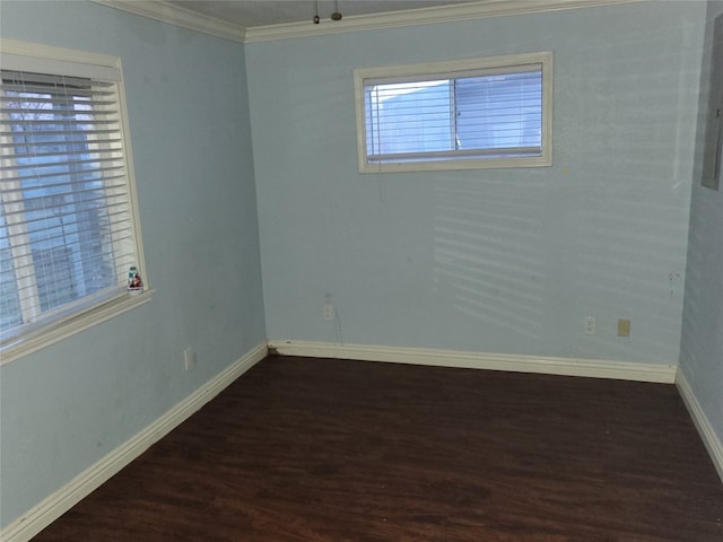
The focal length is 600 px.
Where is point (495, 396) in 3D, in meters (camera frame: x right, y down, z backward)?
(0.79, 0.74, -3.54)

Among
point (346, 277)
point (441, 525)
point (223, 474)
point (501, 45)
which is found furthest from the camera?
point (346, 277)

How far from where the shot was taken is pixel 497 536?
2.32m

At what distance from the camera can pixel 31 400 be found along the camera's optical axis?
240 cm

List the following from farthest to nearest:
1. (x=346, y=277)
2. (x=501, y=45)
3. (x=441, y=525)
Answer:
(x=346, y=277)
(x=501, y=45)
(x=441, y=525)

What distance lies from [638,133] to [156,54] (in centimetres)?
266

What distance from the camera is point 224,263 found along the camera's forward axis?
12.5ft

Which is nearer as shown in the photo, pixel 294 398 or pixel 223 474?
pixel 223 474

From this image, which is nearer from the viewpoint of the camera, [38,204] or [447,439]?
[38,204]

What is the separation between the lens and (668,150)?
336cm

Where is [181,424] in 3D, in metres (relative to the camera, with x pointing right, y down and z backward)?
(-1.01, 0.86, -3.37)

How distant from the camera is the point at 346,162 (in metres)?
3.96

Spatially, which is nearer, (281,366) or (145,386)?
(145,386)

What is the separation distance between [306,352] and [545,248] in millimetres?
1799

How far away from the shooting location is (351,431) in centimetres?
320

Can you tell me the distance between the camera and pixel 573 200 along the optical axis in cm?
358

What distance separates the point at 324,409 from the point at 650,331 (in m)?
1.99

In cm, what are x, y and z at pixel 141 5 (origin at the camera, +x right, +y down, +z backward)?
(-108, -130, -295)

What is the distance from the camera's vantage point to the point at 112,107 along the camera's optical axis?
2.86 metres

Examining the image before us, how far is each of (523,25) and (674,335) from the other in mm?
2024

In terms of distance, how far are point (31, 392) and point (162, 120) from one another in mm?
1529

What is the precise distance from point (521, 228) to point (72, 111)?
2.53 metres

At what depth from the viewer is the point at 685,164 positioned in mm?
3348
